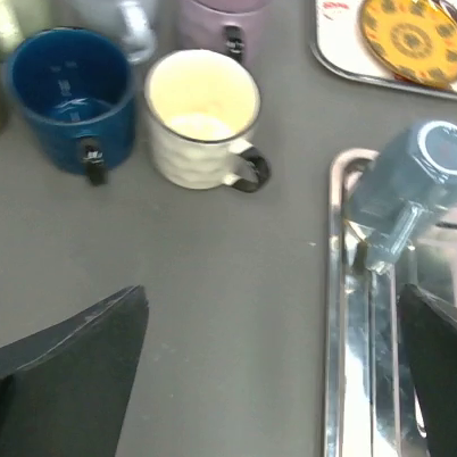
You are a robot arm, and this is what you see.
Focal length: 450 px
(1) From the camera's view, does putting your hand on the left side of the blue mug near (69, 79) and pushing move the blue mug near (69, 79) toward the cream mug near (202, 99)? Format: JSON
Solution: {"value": "yes"}
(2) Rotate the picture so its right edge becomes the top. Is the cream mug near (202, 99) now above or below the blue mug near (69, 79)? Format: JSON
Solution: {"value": "above"}
